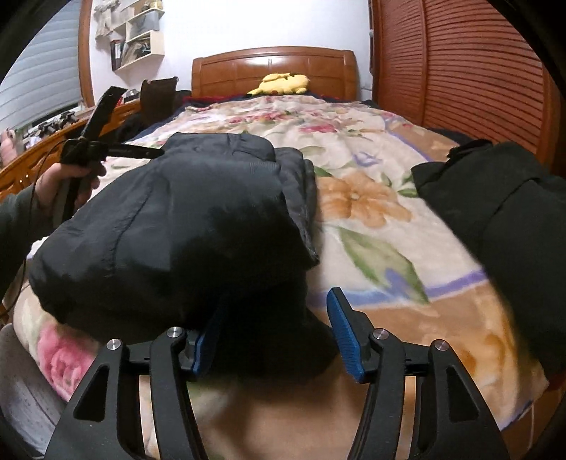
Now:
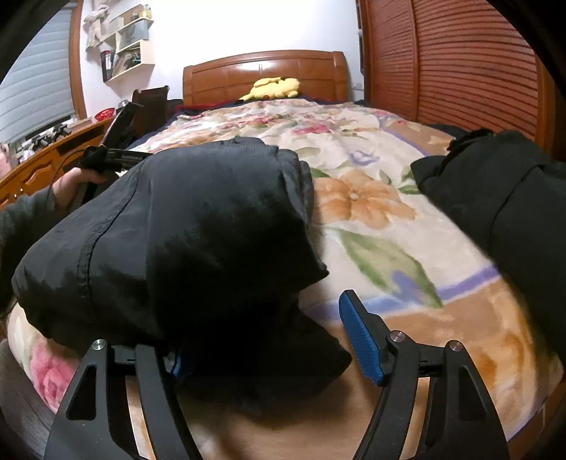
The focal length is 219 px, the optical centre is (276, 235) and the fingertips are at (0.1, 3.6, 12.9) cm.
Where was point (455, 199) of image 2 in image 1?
[451, 205]
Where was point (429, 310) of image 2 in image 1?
[416, 305]
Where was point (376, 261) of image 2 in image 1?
[371, 258]
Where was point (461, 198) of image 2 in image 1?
[457, 204]
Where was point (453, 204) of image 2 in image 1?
[449, 209]
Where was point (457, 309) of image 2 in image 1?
[443, 307]
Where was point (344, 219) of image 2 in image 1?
[344, 218]
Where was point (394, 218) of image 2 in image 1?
[391, 219]
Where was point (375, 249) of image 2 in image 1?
[371, 247]
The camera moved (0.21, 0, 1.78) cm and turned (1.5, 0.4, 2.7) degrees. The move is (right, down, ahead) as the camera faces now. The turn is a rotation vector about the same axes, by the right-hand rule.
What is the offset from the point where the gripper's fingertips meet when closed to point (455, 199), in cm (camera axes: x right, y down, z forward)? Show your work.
In image 1: (451, 205)
Lens distortion: too large to triangulate
Estimated depth ≈ 19.7 cm
Right of the camera ≈ 21.8 cm
Down from the camera ≈ -4.3 cm
Offset = (right, down, depth) - fingertips = (21.8, -4.3, 19.7) - (0.1, 3.6, 12.9) = (21.7, -7.9, 6.8) cm
If I closed now, would that point be between the fingertips? no
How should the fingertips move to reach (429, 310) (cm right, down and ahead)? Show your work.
In image 1: (416, 305)
Lens distortion: too large to triangulate
Estimated depth ≈ 12.2 cm
Right of the camera ≈ 11.0 cm
Down from the camera ≈ 5.4 cm
Offset = (right, down, depth) - fingertips = (11.0, 5.4, 12.2) - (0.1, 3.6, 12.9) = (10.9, 1.8, -0.7) cm
If I closed now, would that point be between the fingertips? no
